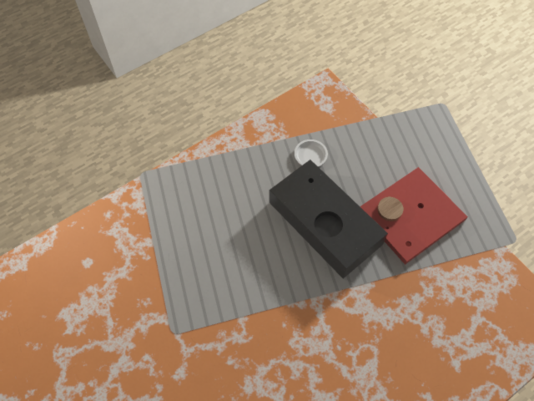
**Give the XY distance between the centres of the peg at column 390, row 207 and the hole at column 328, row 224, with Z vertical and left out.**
4 inches.

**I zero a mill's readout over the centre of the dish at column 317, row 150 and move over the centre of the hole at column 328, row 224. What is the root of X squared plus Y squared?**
6 inches.

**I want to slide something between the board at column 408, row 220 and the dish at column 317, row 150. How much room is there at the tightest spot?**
4 inches.

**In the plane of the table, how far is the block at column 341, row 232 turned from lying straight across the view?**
49 deg.

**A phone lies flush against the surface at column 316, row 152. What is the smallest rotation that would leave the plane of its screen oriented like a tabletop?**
1 deg.

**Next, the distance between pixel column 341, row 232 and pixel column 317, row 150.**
7 inches.

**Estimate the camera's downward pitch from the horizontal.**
62 deg.

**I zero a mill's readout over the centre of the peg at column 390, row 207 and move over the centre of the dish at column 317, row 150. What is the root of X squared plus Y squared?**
7 inches.

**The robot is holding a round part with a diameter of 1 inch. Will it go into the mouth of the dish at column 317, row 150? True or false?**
True.

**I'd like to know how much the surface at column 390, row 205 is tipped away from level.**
0 deg.

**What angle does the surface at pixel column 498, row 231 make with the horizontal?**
0 deg.

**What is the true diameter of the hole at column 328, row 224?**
2 inches.

